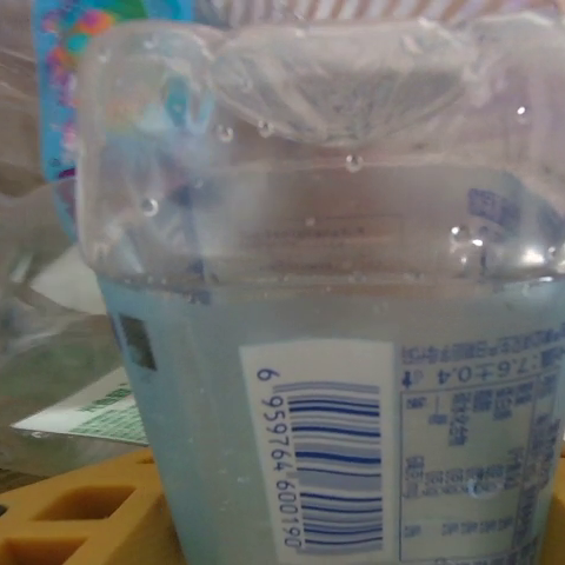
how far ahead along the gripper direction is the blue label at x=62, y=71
I'd say 4.7 cm.
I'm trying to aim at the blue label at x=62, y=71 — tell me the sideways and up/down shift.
Shift 6.8 cm to the left and 7.0 cm up.
